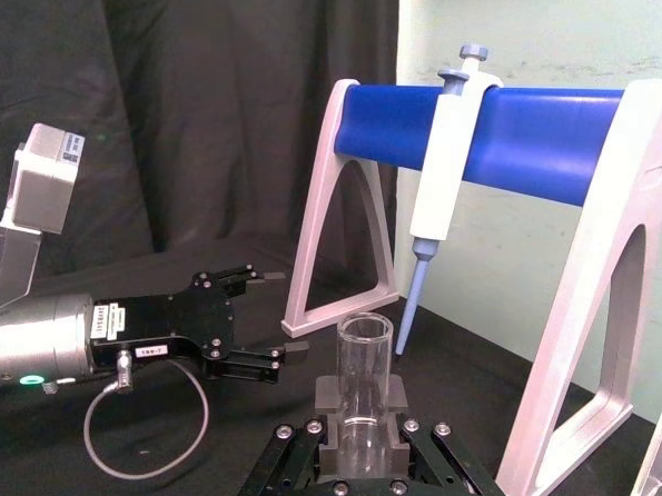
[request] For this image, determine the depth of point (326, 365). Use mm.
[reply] Roughly 467 mm.
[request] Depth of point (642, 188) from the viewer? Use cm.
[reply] 24.9 cm, roughly.
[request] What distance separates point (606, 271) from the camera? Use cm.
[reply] Somewhere near 25.3 cm.
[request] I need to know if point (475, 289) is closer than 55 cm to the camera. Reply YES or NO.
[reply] NO
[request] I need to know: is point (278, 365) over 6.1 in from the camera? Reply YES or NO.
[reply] YES
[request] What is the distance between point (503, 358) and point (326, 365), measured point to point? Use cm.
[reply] The distance is about 19.2 cm.
